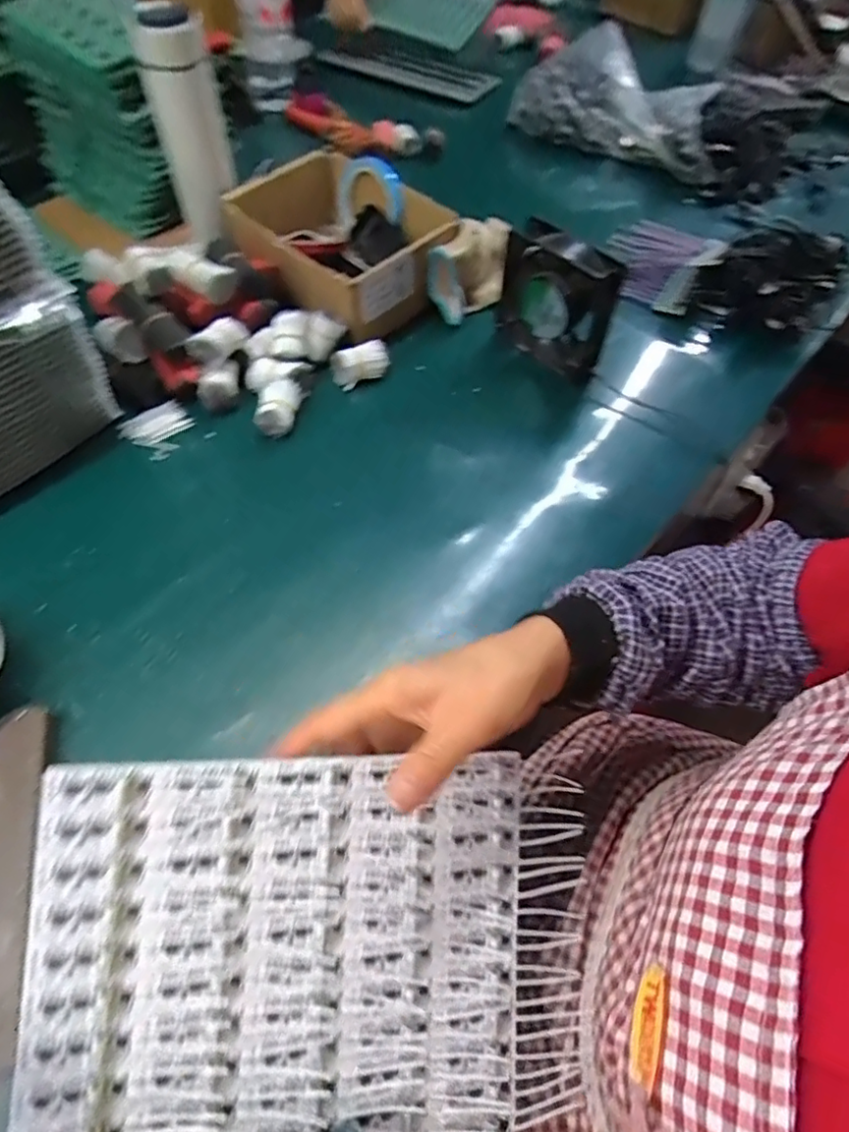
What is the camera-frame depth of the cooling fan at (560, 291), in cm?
60.0
